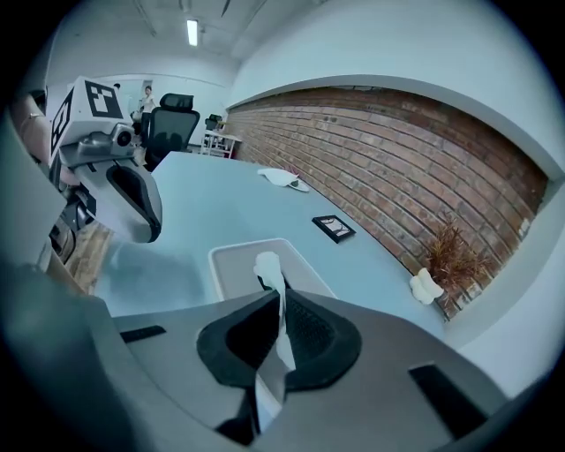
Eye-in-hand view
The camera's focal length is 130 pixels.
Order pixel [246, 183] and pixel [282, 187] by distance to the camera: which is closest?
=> pixel [246, 183]
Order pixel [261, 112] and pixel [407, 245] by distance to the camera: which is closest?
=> pixel [407, 245]
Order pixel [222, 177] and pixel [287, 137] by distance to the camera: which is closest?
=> pixel [222, 177]
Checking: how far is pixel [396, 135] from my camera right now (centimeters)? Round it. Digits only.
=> 42
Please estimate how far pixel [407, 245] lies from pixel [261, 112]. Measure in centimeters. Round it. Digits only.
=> 202
